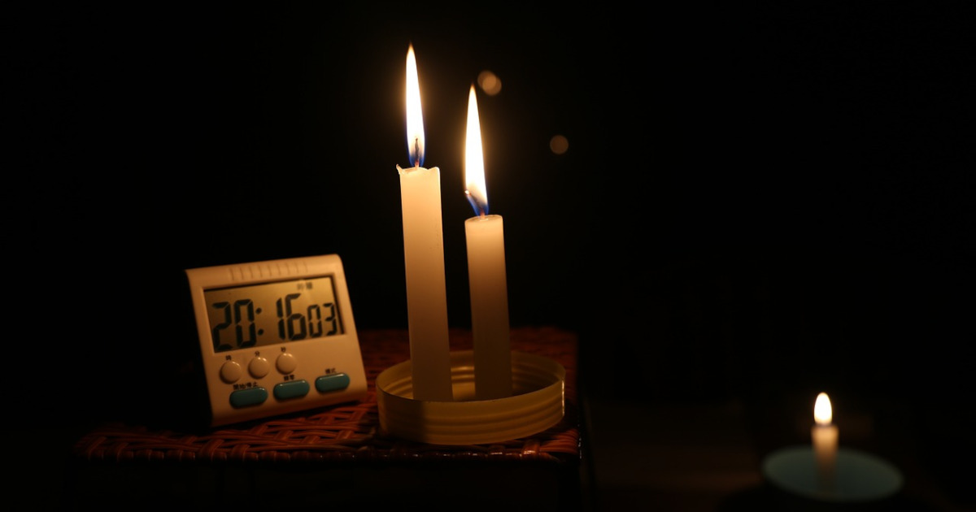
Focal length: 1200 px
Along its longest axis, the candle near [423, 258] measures 166mm.
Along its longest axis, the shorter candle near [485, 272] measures 146mm.
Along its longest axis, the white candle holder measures 86mm.
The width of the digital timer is 93mm.
